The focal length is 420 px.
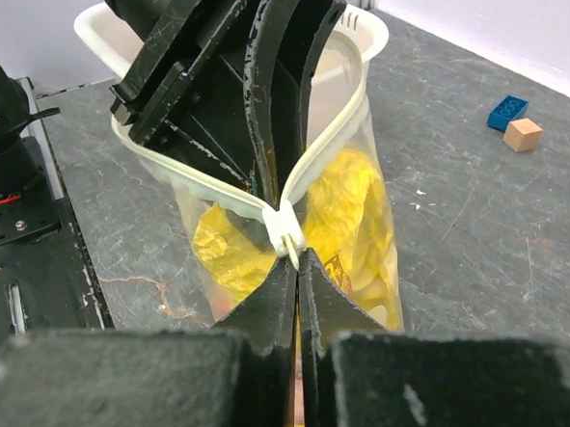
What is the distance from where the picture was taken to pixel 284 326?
81 millimetres

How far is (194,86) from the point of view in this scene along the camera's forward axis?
174 millimetres

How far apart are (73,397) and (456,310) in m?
0.385

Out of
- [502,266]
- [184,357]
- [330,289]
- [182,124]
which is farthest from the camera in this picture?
[502,266]

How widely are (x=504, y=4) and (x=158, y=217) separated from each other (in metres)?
0.661

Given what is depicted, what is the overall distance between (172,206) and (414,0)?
2.265ft

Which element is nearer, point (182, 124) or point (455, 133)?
point (182, 124)

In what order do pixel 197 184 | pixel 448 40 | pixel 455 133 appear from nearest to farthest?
pixel 197 184 < pixel 455 133 < pixel 448 40

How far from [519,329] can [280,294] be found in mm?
337

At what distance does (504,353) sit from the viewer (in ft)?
0.105

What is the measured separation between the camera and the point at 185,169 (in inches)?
6.68

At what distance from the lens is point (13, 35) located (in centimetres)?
68.0

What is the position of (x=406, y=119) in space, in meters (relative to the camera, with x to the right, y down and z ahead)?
(0.175, -0.136, 0.589)

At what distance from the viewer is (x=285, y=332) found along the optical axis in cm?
7.8

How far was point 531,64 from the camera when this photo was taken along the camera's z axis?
0.675 metres

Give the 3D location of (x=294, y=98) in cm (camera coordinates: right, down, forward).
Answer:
(0.5, -5.5, 20.0)

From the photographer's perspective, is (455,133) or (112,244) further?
(455,133)

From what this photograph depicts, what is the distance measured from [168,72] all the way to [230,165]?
47 mm

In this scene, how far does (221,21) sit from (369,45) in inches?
13.63

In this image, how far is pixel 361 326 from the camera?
0.079 meters

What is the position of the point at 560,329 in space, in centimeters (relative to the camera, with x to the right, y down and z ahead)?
(24.0, 10.1, 35.1)

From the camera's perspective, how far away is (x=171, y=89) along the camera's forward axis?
0.175m

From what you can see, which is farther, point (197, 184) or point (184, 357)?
point (197, 184)
